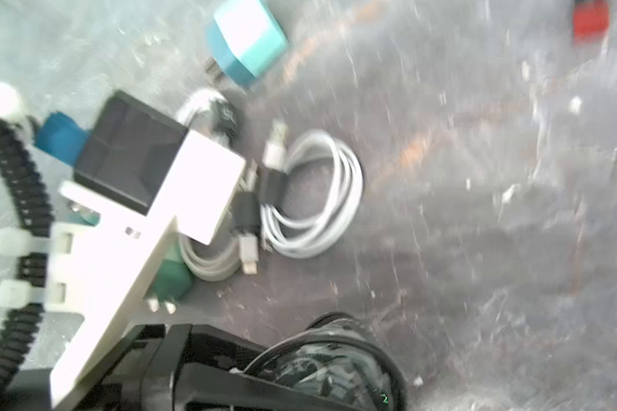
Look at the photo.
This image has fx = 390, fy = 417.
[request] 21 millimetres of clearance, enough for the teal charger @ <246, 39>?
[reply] nope
